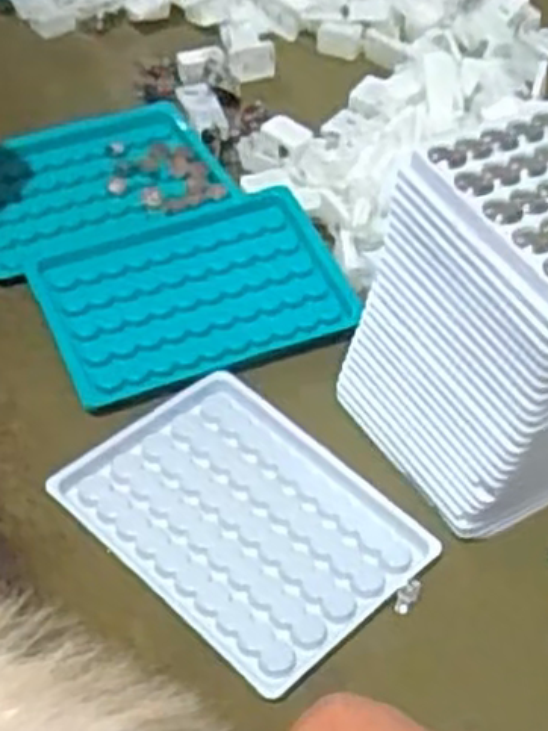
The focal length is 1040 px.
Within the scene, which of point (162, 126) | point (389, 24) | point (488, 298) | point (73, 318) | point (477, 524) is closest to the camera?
point (488, 298)

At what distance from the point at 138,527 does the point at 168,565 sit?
0.021 meters

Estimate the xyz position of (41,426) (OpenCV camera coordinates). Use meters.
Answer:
(-0.095, 0.026, 0.440)

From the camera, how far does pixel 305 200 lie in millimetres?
537

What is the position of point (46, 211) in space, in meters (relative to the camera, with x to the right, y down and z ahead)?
(-0.110, -0.074, 0.535)

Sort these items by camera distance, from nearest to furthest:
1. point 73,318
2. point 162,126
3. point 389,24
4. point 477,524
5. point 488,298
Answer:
point 488,298 → point 477,524 → point 73,318 → point 162,126 → point 389,24

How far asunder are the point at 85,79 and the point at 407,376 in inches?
12.43

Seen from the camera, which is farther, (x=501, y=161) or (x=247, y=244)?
(x=247, y=244)

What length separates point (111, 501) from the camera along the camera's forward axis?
41.4cm

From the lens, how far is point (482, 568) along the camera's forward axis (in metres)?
0.397

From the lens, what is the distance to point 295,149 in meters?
0.558

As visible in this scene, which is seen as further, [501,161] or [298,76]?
[298,76]

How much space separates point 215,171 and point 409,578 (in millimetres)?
258

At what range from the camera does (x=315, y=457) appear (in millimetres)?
432

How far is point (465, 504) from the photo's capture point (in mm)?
395

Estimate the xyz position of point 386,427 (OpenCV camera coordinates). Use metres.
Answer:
(0.046, 0.025, 0.422)

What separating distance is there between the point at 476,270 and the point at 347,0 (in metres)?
0.352

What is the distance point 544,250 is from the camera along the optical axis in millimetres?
336

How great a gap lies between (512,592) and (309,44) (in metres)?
0.392

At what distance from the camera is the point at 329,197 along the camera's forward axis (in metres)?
0.533

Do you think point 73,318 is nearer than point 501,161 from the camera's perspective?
No

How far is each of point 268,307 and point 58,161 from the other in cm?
14.9

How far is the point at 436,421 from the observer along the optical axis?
40.0cm
